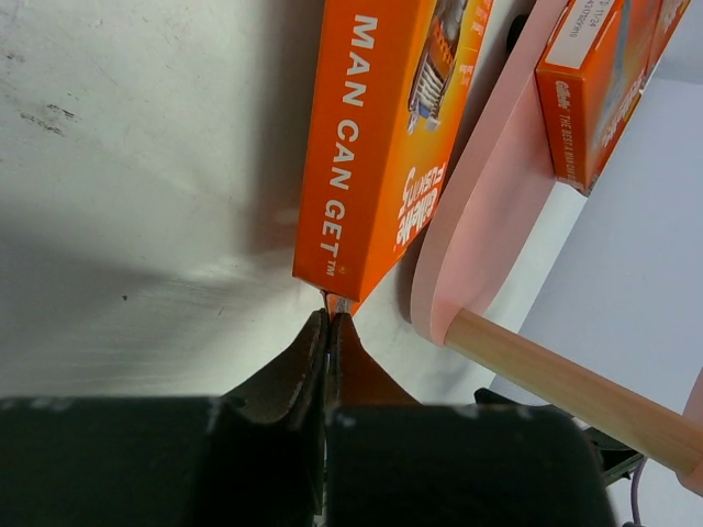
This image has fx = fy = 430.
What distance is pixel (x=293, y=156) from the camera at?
15.3 cm or so.
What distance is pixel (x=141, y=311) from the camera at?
13.0 cm or so.
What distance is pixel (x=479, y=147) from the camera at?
22.9 cm or so.
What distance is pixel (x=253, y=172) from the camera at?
14.2 cm or so.
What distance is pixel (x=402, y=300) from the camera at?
29.1 cm or so.
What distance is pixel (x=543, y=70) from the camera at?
21.6 cm or so.
